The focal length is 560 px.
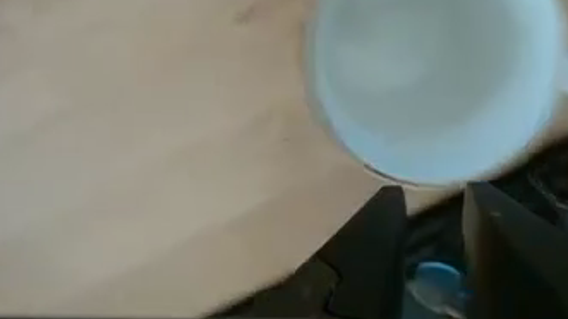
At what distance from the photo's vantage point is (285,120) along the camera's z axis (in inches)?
12.04

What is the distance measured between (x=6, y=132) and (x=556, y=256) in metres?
0.30

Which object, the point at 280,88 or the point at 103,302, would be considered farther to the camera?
the point at 103,302

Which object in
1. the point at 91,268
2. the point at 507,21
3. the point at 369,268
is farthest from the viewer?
the point at 91,268

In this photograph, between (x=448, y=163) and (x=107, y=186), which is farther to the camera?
(x=107, y=186)

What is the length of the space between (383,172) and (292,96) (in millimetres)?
124

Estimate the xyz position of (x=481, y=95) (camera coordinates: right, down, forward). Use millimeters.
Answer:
(68, -22, 183)

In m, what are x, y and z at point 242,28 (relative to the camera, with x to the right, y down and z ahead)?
(-0.021, -0.068, 0.288)

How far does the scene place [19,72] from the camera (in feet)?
0.97

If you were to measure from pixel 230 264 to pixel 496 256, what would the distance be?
10.79 inches

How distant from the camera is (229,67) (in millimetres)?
295

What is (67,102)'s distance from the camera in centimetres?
30.1

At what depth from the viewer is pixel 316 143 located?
1.019 ft

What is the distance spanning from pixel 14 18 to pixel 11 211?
0.10 metres

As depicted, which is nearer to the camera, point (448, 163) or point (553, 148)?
point (448, 163)

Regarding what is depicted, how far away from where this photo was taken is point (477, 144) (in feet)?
0.62

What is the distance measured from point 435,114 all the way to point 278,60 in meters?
0.13

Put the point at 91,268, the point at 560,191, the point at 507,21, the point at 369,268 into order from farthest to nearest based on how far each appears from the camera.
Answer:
1. the point at 91,268
2. the point at 560,191
3. the point at 507,21
4. the point at 369,268

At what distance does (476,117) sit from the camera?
185 millimetres

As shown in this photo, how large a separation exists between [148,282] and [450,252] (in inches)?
6.92

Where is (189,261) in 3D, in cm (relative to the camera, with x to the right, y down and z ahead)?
(-5.2, 5.7, 33.4)

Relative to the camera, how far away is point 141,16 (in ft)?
0.94

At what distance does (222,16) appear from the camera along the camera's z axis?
0.938ft
